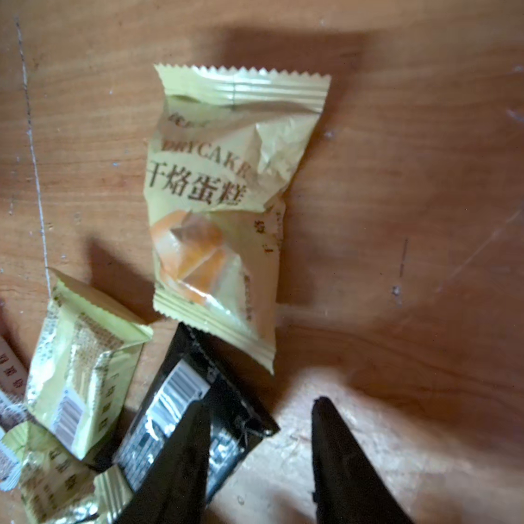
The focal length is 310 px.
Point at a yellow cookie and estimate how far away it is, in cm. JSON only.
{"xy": [219, 209], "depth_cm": 8.8}
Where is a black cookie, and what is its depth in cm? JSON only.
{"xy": [171, 392], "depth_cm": 11.8}
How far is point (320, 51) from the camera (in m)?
0.101
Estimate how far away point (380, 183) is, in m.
0.097
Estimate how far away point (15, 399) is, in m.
0.165
